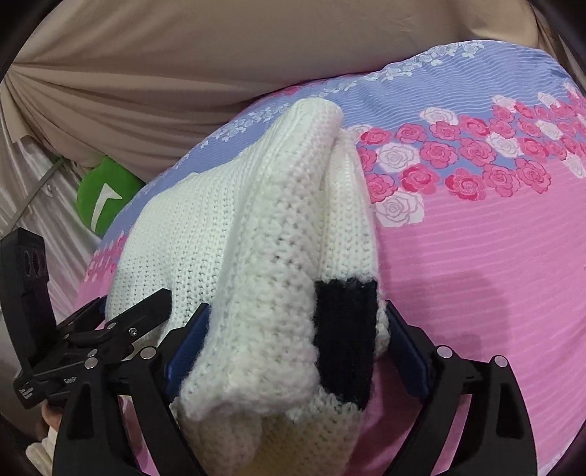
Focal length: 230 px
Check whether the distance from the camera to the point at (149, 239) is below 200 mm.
Yep.
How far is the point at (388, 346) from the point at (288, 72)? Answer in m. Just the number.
0.455
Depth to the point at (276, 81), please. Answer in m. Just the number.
0.364
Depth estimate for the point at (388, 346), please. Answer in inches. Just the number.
3.6
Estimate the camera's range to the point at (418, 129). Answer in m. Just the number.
0.163
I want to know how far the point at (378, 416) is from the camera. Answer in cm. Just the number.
8.4
